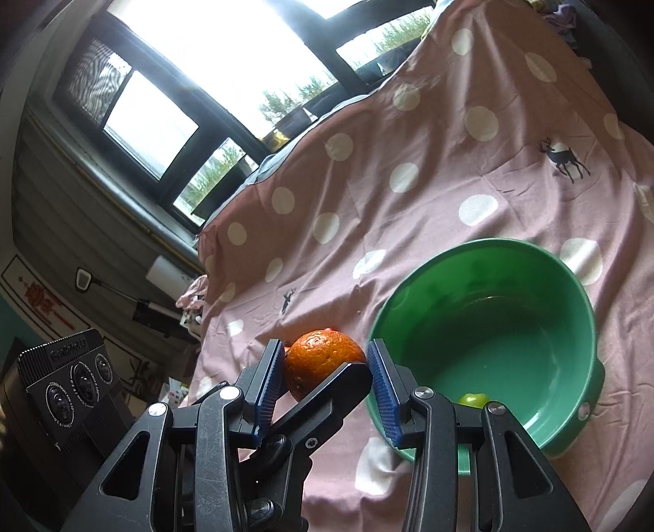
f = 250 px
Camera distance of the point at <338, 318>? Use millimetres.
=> 382 mm
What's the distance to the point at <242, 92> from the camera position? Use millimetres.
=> 948 mm
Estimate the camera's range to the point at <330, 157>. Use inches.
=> 21.1 in
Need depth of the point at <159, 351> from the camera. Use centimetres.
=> 195.2 cm
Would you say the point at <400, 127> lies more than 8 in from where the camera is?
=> Yes
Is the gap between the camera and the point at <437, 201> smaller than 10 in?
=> No
